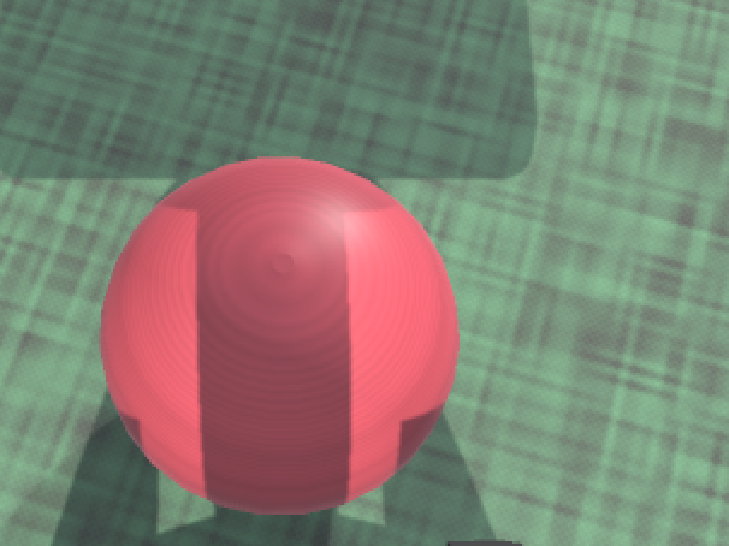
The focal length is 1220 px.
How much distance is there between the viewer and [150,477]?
0.157 metres

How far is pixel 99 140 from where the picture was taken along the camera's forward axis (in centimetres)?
17.6

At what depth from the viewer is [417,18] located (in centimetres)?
18.9

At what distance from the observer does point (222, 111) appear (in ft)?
0.589

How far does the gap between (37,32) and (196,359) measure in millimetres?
81

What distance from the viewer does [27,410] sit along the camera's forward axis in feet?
0.521

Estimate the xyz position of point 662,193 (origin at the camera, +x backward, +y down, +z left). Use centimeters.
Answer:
(-18.0, -1.1, -4.2)

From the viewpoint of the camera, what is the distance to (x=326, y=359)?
12.4 centimetres

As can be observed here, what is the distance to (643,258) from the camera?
0.175m

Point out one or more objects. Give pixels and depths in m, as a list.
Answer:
- ball (280,335): 0.123 m

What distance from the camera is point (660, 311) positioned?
17.2 centimetres

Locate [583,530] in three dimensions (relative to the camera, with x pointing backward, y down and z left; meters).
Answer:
(-0.159, 0.033, -0.028)
